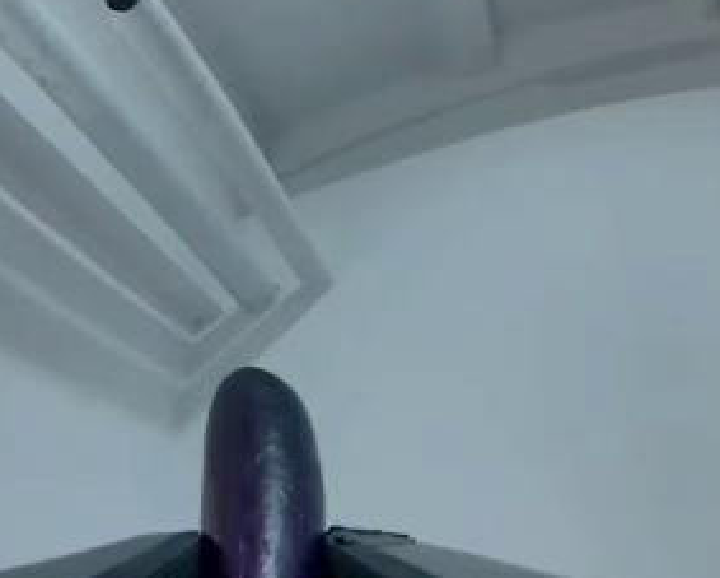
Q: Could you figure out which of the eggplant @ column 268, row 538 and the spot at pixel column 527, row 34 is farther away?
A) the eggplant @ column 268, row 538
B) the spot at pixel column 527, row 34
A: B
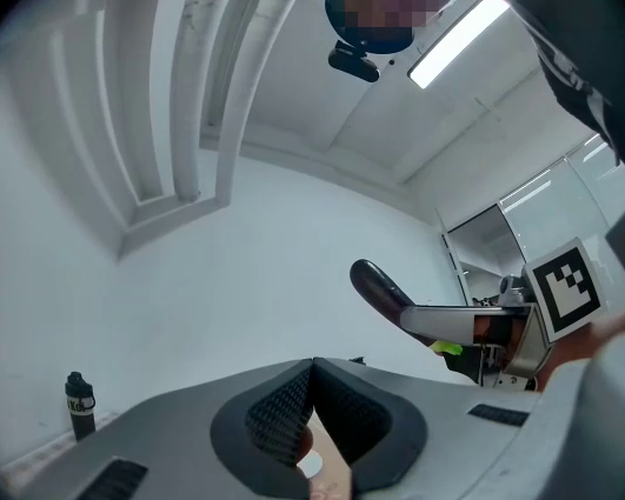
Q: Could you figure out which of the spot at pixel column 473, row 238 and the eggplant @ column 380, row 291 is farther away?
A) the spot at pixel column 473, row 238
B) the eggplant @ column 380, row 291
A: A
